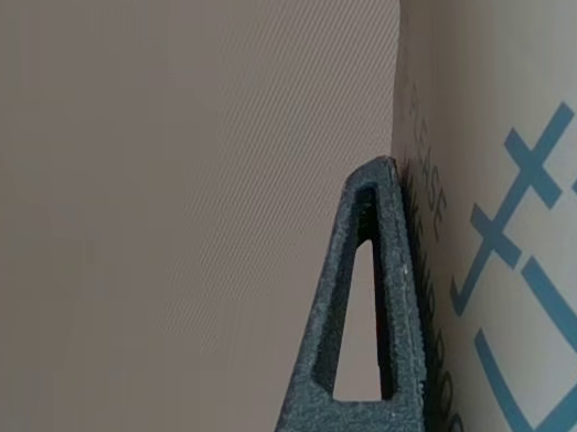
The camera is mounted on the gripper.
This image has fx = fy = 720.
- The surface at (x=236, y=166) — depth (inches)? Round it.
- about 9 in
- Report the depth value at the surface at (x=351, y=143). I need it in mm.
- about 237 mm
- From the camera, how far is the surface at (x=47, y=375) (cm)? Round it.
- about 29 cm
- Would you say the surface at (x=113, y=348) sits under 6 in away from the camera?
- nope
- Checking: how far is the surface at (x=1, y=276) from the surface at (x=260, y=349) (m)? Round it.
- about 0.10 m
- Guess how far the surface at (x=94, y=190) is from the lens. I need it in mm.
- about 238 mm
